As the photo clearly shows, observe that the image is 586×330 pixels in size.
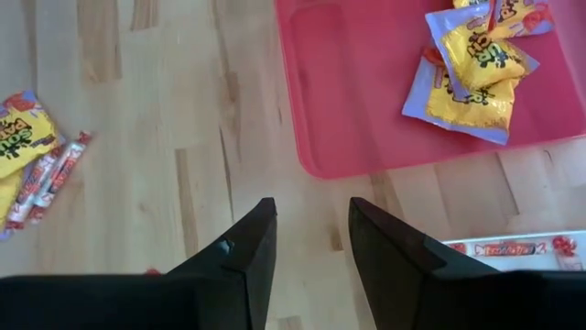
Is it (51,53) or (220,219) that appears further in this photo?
(51,53)

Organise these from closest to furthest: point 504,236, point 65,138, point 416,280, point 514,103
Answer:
point 416,280 < point 504,236 < point 514,103 < point 65,138

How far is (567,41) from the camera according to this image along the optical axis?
0.837 feet

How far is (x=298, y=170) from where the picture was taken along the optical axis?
257 mm

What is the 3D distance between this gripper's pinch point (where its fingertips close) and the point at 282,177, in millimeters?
149

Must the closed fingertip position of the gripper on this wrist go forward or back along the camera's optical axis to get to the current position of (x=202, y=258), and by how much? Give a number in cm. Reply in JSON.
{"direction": "back", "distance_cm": 4.6}

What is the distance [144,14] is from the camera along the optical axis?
296mm

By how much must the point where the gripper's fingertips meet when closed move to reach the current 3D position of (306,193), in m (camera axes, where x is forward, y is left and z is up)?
(0.143, -0.002, -0.008)

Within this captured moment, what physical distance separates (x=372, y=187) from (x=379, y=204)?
15mm

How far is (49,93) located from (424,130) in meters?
0.35

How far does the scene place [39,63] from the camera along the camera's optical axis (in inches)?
11.56

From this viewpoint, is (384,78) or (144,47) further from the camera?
(144,47)

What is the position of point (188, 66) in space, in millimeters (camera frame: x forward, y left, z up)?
(282, 99, 91)

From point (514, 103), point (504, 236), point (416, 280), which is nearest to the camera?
point (416, 280)

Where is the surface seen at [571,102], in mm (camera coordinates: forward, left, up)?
(248, -236, 51)

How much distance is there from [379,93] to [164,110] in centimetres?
19.7

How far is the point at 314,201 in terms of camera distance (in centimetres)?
25.1

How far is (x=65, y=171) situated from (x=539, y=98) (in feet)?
1.38

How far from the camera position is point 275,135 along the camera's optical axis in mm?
264

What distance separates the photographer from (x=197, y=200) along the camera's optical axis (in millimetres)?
258

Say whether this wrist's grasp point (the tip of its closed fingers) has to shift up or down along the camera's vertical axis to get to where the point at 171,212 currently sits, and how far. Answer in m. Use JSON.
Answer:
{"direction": "down", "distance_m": 0.024}

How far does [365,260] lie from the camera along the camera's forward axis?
3.69 inches

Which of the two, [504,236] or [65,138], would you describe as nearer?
[504,236]

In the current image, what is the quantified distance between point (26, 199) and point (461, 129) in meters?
0.38

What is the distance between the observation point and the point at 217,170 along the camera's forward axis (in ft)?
0.86

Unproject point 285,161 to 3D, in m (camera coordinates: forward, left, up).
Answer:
(0.259, 0.006, 0.001)

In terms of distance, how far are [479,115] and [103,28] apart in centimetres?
35.7
